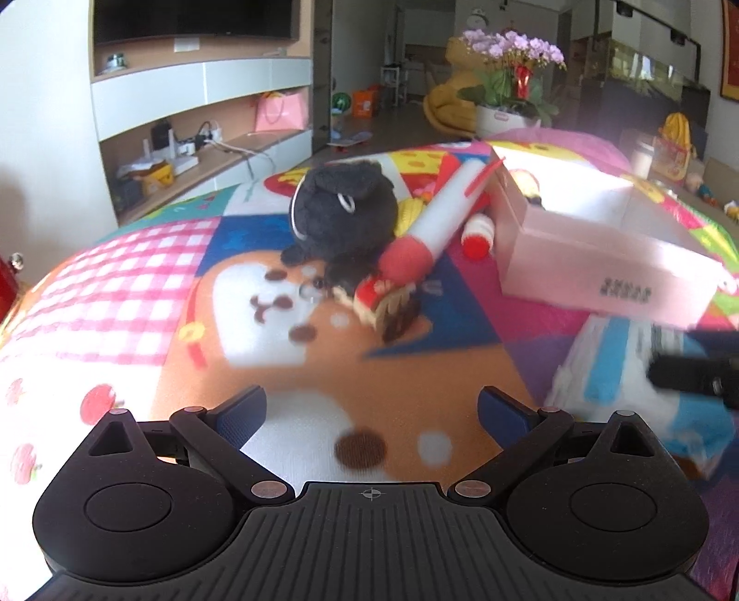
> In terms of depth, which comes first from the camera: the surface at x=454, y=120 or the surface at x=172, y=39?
the surface at x=172, y=39
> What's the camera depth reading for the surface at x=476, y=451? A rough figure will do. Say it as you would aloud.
one hundred forty-four millimetres
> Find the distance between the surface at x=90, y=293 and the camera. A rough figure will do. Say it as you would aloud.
two hundred fifteen millimetres
